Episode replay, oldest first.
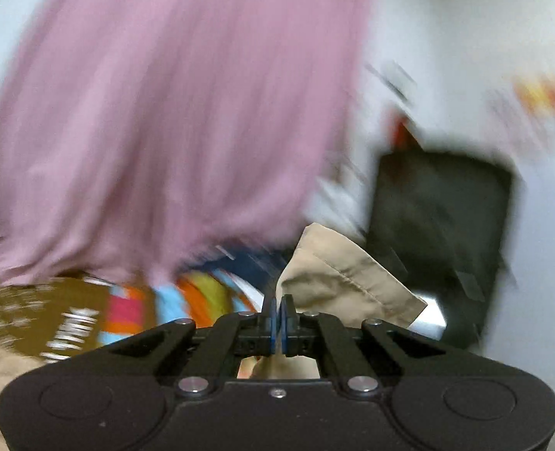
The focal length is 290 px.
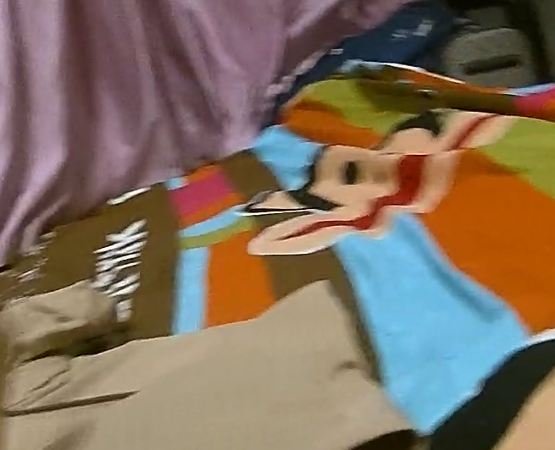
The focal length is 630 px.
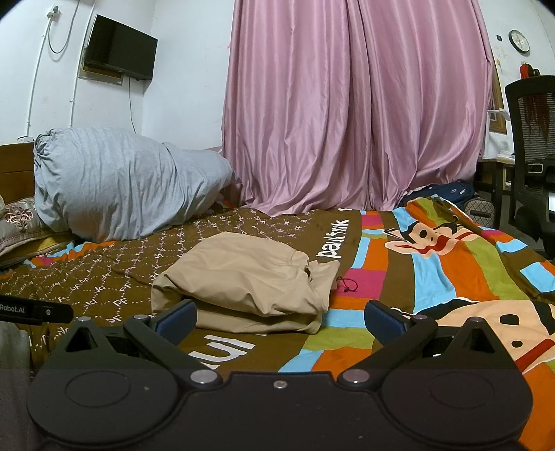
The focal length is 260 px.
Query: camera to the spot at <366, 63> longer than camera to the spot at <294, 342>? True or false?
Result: True.
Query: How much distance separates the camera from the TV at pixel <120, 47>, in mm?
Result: 1239 mm.
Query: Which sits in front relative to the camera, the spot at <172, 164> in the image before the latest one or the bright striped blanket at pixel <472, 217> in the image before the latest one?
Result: The bright striped blanket at pixel <472, 217> in the image before the latest one.
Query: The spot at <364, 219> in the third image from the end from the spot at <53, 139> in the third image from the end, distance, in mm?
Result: 1062 mm.
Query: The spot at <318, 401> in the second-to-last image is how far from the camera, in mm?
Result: 306 mm.
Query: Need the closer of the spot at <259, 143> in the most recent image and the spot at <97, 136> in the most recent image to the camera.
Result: The spot at <97, 136> in the most recent image.
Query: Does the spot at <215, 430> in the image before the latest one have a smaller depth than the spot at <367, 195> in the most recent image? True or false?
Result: True.
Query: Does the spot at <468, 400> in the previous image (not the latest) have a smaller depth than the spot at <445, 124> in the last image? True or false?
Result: True.
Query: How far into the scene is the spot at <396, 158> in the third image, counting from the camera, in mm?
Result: 1326 mm.
